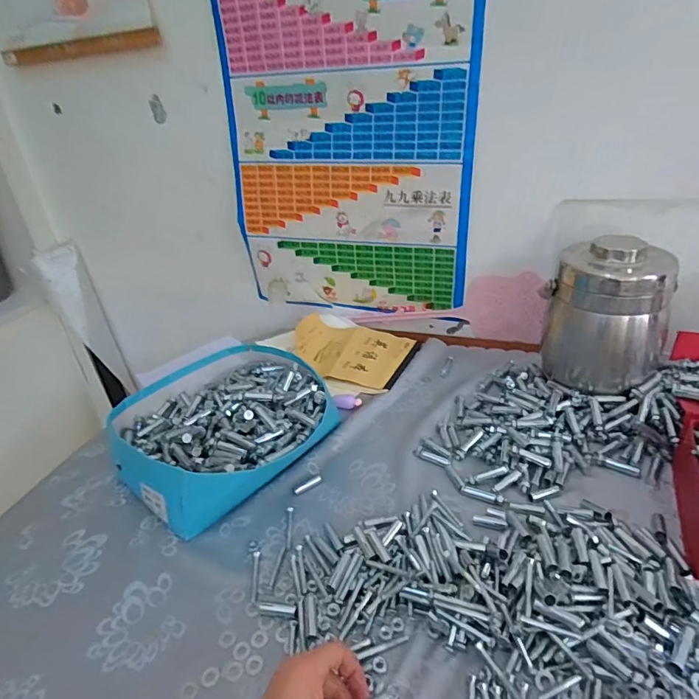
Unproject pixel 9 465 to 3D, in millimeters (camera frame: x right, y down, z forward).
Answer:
(-847, 290, 1172)

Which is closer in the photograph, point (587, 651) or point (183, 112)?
point (587, 651)

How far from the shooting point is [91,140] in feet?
3.618

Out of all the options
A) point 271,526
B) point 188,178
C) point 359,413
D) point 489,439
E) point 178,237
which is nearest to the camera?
point 271,526

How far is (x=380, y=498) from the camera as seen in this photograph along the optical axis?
1.948ft

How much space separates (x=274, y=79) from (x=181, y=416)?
60.8cm

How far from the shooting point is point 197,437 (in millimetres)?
612

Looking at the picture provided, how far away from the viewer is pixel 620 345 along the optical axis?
0.664 m

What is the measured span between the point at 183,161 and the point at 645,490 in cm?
104.1

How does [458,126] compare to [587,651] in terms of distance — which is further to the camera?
[458,126]

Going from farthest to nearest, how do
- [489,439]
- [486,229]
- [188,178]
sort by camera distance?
[188,178], [486,229], [489,439]

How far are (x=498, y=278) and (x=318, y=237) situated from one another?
1.163 feet

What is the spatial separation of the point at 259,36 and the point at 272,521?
78.8 centimetres

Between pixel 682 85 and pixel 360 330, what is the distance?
0.629 meters

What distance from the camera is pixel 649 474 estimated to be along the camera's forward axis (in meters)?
0.585

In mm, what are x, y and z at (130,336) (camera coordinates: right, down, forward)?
(-614, -36, 1319)

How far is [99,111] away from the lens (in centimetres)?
102.1

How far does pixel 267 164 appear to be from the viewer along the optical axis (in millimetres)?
903

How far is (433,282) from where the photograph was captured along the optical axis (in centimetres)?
91.4

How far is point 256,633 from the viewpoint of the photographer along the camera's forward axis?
0.458 metres

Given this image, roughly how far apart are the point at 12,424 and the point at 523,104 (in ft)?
4.338

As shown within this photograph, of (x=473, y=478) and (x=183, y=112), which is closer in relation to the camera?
(x=473, y=478)

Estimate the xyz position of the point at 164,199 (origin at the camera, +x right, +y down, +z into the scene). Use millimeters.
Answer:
(-452, -366, 1146)
